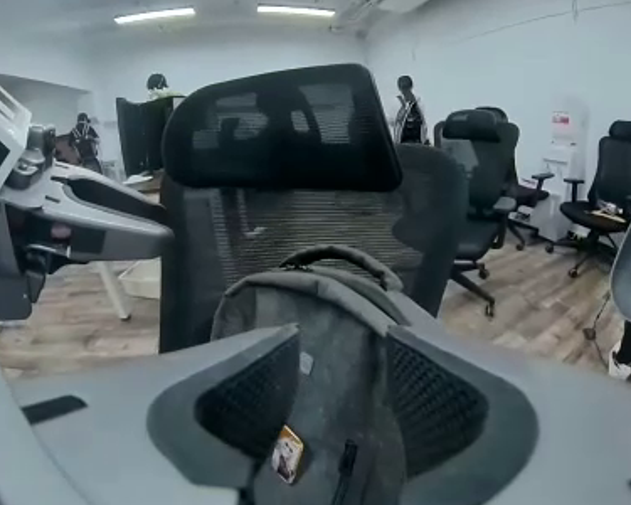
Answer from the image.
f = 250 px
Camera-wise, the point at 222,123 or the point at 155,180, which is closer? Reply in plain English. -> Comparing the point at 222,123 with the point at 155,180, the nearer to the camera is the point at 222,123.
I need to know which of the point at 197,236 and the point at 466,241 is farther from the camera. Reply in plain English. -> Of the point at 197,236 and the point at 466,241, the more remote from the camera is the point at 466,241.
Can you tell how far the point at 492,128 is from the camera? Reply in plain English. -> Looking through the camera, the point at 492,128 is about 115.2 cm away.
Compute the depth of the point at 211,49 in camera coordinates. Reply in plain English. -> The camera's distance to the point at 211,49 comes out to 401.8 cm.
